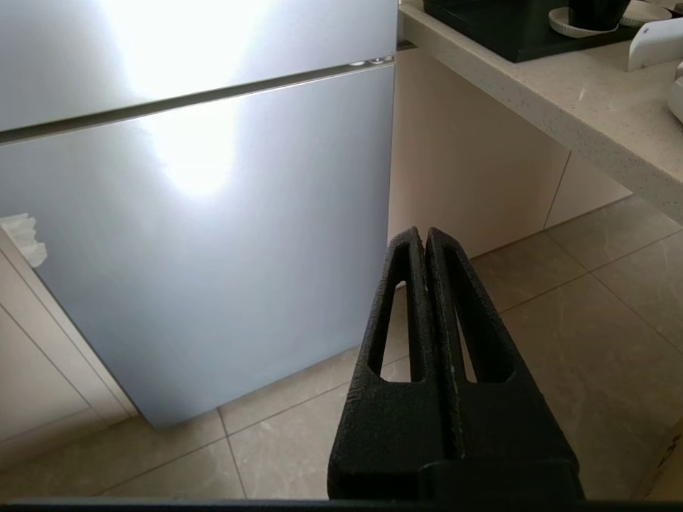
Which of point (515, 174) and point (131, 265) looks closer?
point (131, 265)

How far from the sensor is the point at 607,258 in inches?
56.22

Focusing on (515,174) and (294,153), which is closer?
(294,153)

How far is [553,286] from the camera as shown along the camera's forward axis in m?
1.365

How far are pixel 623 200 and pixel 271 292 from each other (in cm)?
134.8

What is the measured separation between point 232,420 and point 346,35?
0.892 meters

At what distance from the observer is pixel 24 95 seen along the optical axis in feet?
1.893

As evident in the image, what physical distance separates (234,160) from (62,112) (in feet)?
0.730

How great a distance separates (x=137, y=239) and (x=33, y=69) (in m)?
0.270

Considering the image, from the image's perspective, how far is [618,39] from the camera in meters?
0.646

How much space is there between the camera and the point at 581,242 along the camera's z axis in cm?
147.9

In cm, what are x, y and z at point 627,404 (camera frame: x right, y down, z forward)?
(71.2, 36.9, 110.0)

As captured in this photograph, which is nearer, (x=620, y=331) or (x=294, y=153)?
(x=294, y=153)

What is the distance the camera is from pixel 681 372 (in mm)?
1147

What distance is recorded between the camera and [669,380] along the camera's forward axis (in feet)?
3.731

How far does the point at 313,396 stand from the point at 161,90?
0.799 m

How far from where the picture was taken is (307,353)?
1.152 meters

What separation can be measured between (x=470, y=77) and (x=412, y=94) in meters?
0.260

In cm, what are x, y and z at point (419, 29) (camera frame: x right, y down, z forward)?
(12.4, -36.1, 73.4)

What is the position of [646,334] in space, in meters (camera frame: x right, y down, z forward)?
(0.850, 0.219, 1.230)

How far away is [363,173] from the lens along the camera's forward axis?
2.823ft
